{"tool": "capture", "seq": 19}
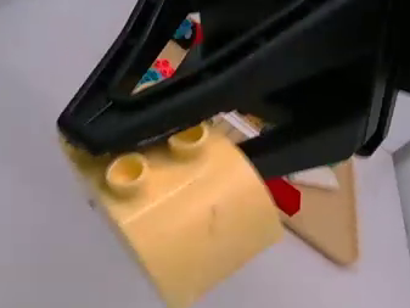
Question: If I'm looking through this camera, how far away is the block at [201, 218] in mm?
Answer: 101mm

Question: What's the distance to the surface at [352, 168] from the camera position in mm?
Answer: 757mm

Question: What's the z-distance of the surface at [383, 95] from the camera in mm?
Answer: 150mm

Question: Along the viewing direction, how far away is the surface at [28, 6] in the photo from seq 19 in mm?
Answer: 512mm

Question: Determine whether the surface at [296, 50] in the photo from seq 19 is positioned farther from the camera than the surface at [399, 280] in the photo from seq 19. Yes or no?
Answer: no

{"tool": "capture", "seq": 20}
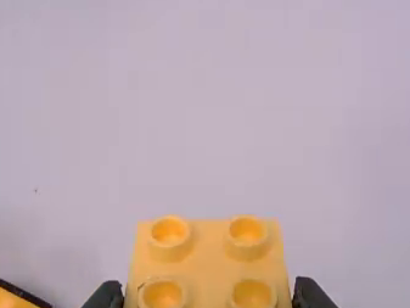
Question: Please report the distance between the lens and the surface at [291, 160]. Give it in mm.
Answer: 235mm

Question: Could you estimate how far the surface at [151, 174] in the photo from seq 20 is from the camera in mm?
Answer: 241mm

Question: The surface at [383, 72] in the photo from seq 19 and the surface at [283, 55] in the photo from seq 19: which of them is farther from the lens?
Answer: the surface at [383, 72] in the photo from seq 19

